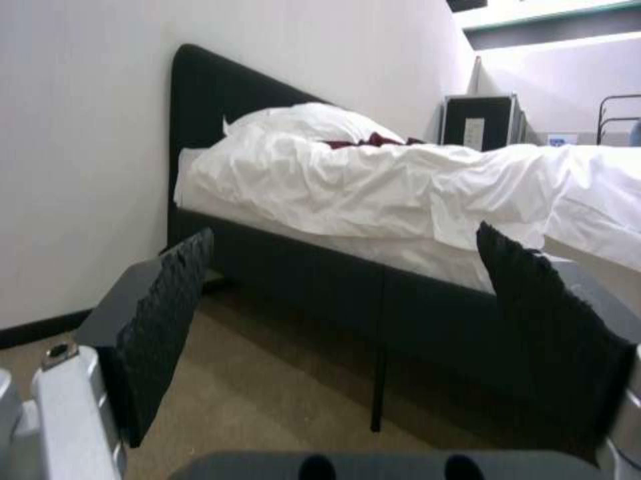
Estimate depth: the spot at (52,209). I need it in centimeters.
roughly 108.3 centimeters

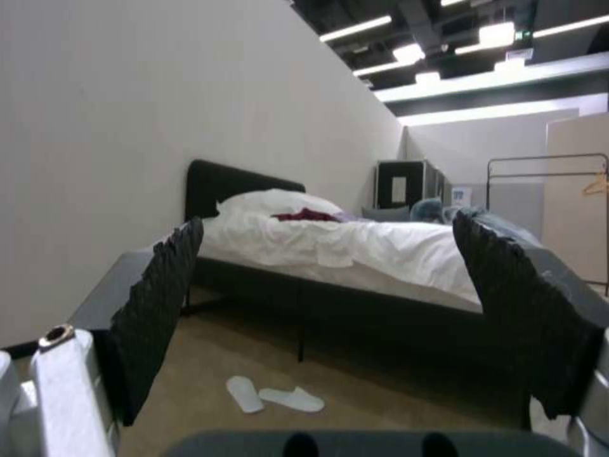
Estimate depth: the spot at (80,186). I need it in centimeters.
roughly 166.1 centimeters

